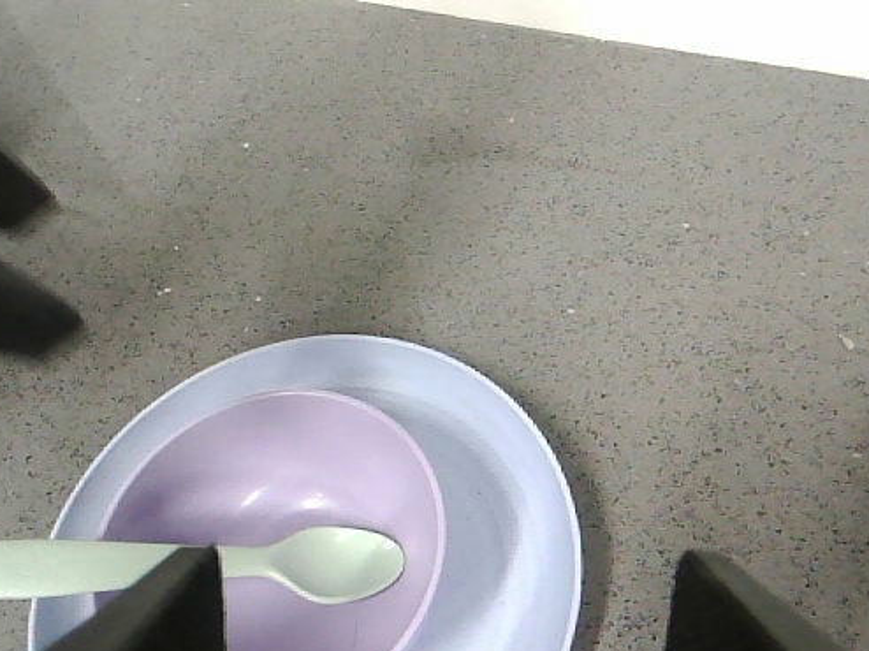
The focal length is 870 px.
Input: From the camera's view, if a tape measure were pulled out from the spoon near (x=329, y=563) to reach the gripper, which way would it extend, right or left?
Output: right
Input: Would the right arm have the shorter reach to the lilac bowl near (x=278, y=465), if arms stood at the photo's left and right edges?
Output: no
